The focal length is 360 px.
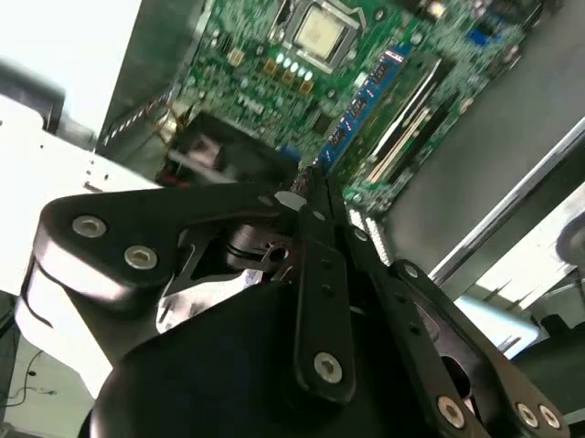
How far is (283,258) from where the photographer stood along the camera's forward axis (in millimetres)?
115

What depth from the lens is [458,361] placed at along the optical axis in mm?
99

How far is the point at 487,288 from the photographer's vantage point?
48.0 centimetres

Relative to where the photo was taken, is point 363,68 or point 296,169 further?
point 363,68

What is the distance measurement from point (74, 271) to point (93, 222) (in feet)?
0.04

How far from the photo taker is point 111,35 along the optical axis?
0.19 metres

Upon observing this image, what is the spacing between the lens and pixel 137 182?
0.705 feet

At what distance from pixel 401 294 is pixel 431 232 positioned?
0.774 ft

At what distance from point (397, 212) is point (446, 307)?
28.3 centimetres

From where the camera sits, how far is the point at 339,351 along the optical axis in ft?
0.22

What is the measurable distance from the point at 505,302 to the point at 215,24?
1.605ft

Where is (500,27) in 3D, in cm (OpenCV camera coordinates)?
(17.8, -16.0, 30.4)

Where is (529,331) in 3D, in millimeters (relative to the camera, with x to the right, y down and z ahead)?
(323, 157, 485)

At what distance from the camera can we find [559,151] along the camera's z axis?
20.6 cm

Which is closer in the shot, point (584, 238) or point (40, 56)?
point (40, 56)

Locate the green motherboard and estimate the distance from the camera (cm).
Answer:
(266, 56), 32.2 cm

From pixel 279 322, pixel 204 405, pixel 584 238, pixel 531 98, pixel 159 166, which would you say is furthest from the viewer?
pixel 584 238

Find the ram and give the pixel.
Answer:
(366, 100)

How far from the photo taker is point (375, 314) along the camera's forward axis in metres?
0.09
